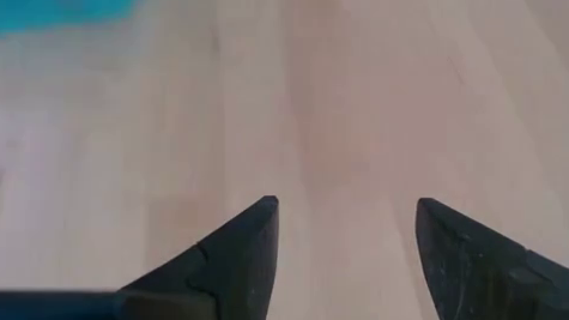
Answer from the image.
<question>What's the depth to the point at <303, 192>? No need to be exact. Answer in a sentence.</question>
<answer>The depth is 23 cm.</answer>
<question>How much distance separates the camera from the point at <157, 41>? No need to be exact. Tell me briefly.</question>
<answer>About 30 cm from the camera.</answer>
<question>Which lies at a shorter distance from the camera: the point at <429, 32> or the point at <410, 313>? Answer in a sentence.</question>
<answer>It's the point at <410, 313>.</answer>
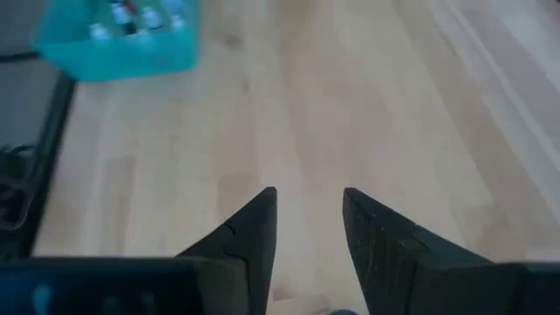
<question>What's the depth to the point at <119, 180>? No need to be exact. Answer in a sentence.</question>
<answer>The depth is 31 cm.</answer>
<question>How much distance separates the camera from the point at <521, 76>? No need to be exact. Tell me briefly.</question>
<answer>About 37 cm from the camera.</answer>
<question>Which lies at a shorter distance from the camera: the point at <370, 73> or the point at <120, 190>? Answer in a sentence.</question>
<answer>It's the point at <120, 190>.</answer>
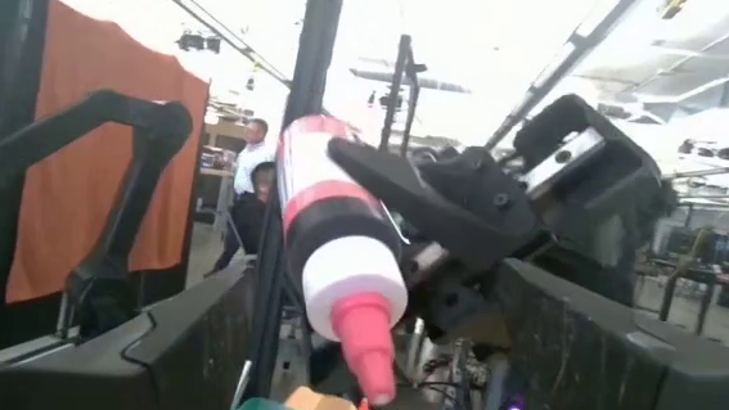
<question>What's the depth to the point at <385, 52>? No need to be exact. Answer in a sentence.</question>
<answer>The depth is 430 cm.</answer>
<question>How much distance separates the camera from the point at <197, 274>? No need to be exact. Tell me briefly.</question>
<answer>About 361 cm from the camera.</answer>
<question>Which lies at a shorter distance from the camera: the point at <19, 80> or the point at <287, 156>? Answer in a sentence.</question>
<answer>It's the point at <287, 156>.</answer>
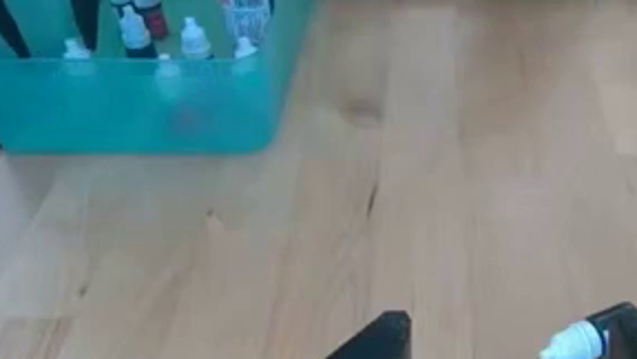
<question>What's the depth to the point at <94, 353>? No need to be exact. Answer in a sentence.</question>
<answer>The depth is 34 cm.</answer>
<question>How much distance separates the camera from the point at <288, 238>? No need to be exact. Tell me briefly.</question>
<answer>About 39 cm from the camera.</answer>
<question>Which lies at a shorter distance from the camera: the point at <85, 318> or the point at <237, 167>? Answer in a sentence.</question>
<answer>It's the point at <85, 318>.</answer>
